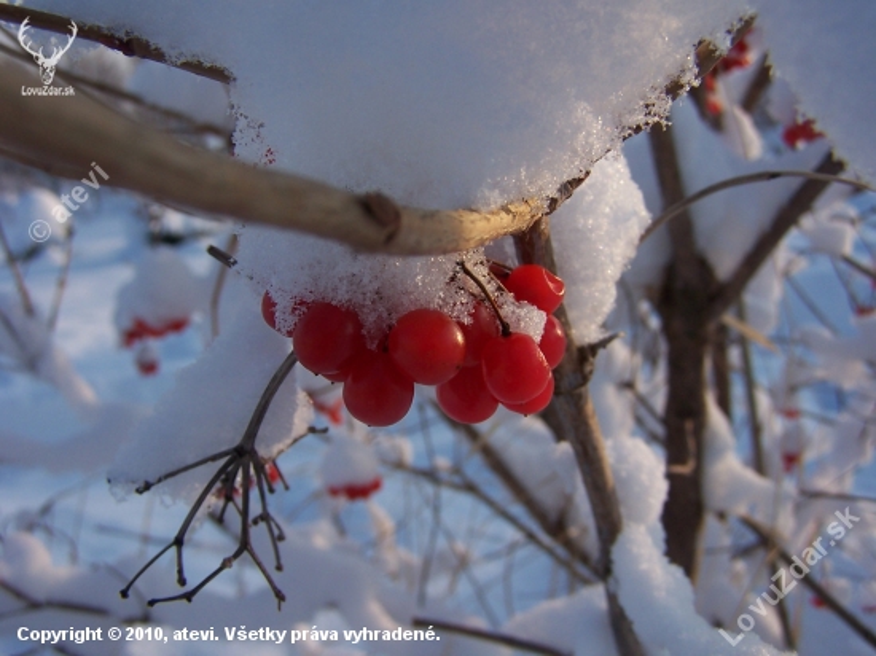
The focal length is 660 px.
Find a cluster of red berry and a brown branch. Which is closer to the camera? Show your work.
Cluster of red berry: pixel (437, 354), depth ≈ 8.0 cm
Brown branch: pixel (682, 365), depth ≈ 22.3 cm
Comparison: 8.0 < 22.3
Closer to the camera: cluster of red berry
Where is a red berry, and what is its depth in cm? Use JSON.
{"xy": [427, 346], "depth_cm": 7.9}
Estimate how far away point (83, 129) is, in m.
0.044
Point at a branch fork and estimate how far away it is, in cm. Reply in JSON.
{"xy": [228, 480], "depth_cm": 10.2}
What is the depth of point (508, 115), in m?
0.079
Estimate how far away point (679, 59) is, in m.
0.079
